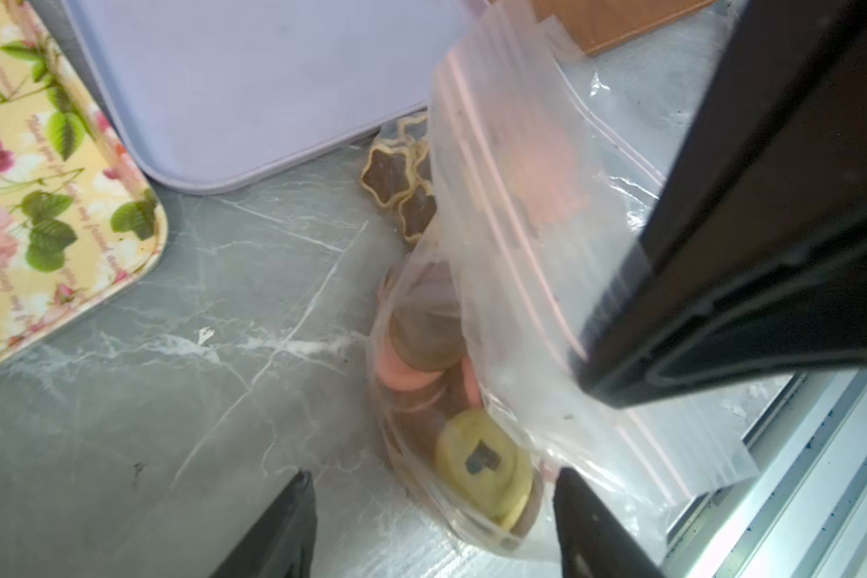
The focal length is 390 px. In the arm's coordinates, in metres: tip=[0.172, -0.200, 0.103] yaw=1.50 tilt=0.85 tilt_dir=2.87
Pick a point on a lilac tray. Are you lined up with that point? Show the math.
Lilac tray: at (264, 37)
Spot straight below the gripper: (395, 460)
Offset right in the image ≈ -0.084 m
Offset up in the image ≈ 0.209 m
Image right, in the arm's axes = (cos(yaw), sin(yaw)) = (cos(1.50), sin(1.50)) = (0.071, 0.997)
Image up, in the arm's axes = (-sin(yaw), cos(yaw)) = (-0.997, 0.071)
Move = offset right × image right + offset up × image up = -0.084 × (0.071, 0.997) + 0.209 × (-0.997, 0.071) = (-0.214, -0.069) m
Target = tip + move = (0.172, -0.200) + (-0.214, -0.069) = (-0.042, -0.269) m
Distance to move = √((-0.214)² + (-0.069)²) = 0.225 m
Lined up (within 0.02 m)? 0.225 ≥ 0.02, so no
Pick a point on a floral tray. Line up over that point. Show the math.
Floral tray: at (25, 216)
Spot straight below the gripper: (395, 460)
Offset right in the image ≈ -0.167 m
Offset up in the image ≈ 0.093 m
Image right, in the arm's axes = (cos(yaw), sin(yaw)) = (cos(1.50), sin(1.50)) = (0.071, 0.997)
Image up, in the arm's axes = (-sin(yaw), cos(yaw)) = (-0.997, 0.071)
Move = offset right × image right + offset up × image up = -0.167 × (0.071, 0.997) + 0.093 × (-0.997, 0.071) = (-0.105, -0.160) m
Target = tip + move = (0.172, -0.200) + (-0.105, -0.160) = (0.067, -0.360) m
Distance to move = √((-0.105)² + (-0.160)²) = 0.191 m
Lined up to begin with (within 0.02 m)? 0.191 ≥ 0.02, so no
